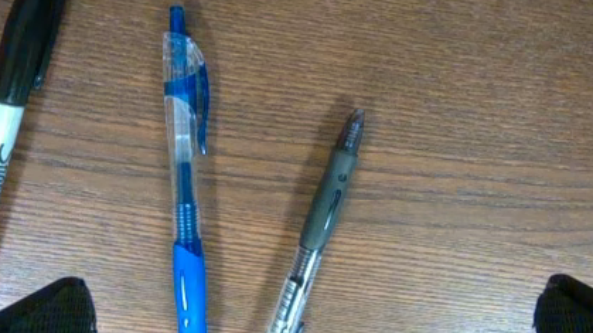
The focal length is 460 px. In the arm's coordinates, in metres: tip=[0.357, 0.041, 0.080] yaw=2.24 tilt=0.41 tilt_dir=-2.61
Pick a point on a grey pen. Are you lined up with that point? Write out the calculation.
Grey pen: at (314, 238)
Going straight down, the gripper lands at: (307, 215)
Error right in the picture ≈ 0.003 m
Error up in the picture ≈ -0.009 m
Picture right, in the arm's axes = (cos(yaw), sin(yaw)) = (cos(2.24), sin(2.24)) = (-0.620, 0.784)
Picture up, in the arm's axes = (-sin(yaw), cos(yaw)) = (-0.784, -0.620)
Move = error right × picture right + error up × picture up = 0.003 × (-0.620, 0.784) + (-0.009) × (-0.784, -0.620) = (0.005, 0.008) m
Target = tip + move = (0.357, 0.041) + (0.005, 0.008) = (0.362, 0.049) m
Distance to move = √(0.005² + 0.008²) = 0.009 m
Lined up (within 0.02 m)? 0.009 < 0.02, so yes
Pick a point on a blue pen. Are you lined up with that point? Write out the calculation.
Blue pen: at (187, 194)
Going straight down, the gripper lands at: (307, 215)
Error right in the picture ≈ -0.044 m
Error up in the picture ≈ 0.008 m
Picture right, in the arm's axes = (cos(yaw), sin(yaw)) = (cos(2.24), sin(2.24)) = (-0.620, 0.784)
Picture up, in the arm's axes = (-sin(yaw), cos(yaw)) = (-0.784, -0.620)
Move = error right × picture right + error up × picture up = -0.044 × (-0.620, 0.784) + 0.008 × (-0.784, -0.620) = (0.021, -0.039) m
Target = tip + move = (0.357, 0.041) + (0.021, -0.039) = (0.378, 0.002) m
Distance to move = √(0.021² + (-0.039)²) = 0.044 m
Lined up (within 0.02 m)? 0.044 ≥ 0.02, so no
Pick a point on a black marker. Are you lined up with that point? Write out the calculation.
Black marker: at (0, 145)
Going straight down, the gripper lands at: (307, 215)
Error right in the picture ≈ -0.110 m
Error up in the picture ≈ 0.027 m
Picture right, in the arm's axes = (cos(yaw), sin(yaw)) = (cos(2.24), sin(2.24)) = (-0.620, 0.784)
Picture up, in the arm's axes = (-sin(yaw), cos(yaw)) = (-0.784, -0.620)
Move = error right × picture right + error up × picture up = -0.110 × (-0.620, 0.784) + 0.027 × (-0.784, -0.620) = (0.047, -0.103) m
Target = tip + move = (0.357, 0.041) + (0.047, -0.103) = (0.404, -0.062) m
Distance to move = √(0.047² + (-0.103)²) = 0.113 m
Lined up (within 0.02 m)? 0.113 ≥ 0.02, so no
